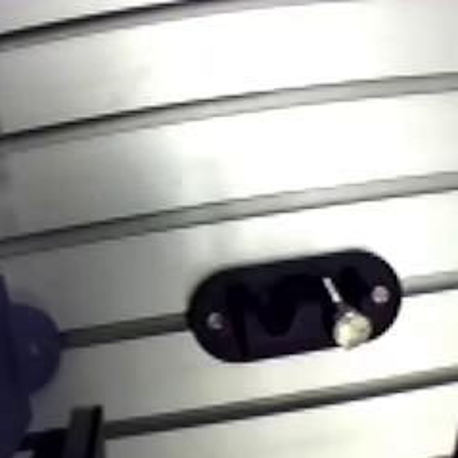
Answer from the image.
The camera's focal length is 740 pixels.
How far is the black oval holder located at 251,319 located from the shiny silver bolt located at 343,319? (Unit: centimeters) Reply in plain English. The straight-line distance between the black oval holder located at 251,319 and the shiny silver bolt located at 343,319 is 5.1 cm.
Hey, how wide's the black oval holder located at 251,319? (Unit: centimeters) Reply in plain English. The black oval holder located at 251,319 has a width of 4.5 cm.
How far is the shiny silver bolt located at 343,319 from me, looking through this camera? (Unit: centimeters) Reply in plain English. The distance from the camera to the shiny silver bolt located at 343,319 is 30.5 cm.
